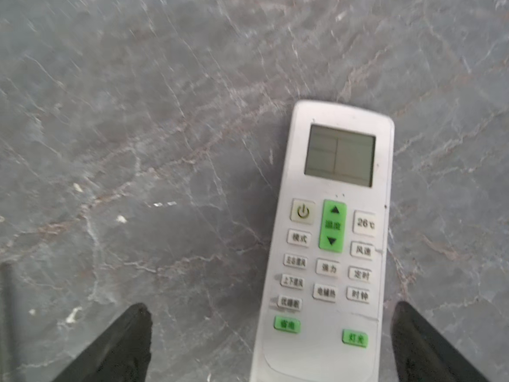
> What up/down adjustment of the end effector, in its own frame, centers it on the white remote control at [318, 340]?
down 0.039 meters
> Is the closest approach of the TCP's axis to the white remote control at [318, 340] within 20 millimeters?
no
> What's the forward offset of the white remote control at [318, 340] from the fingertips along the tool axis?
0.020 meters
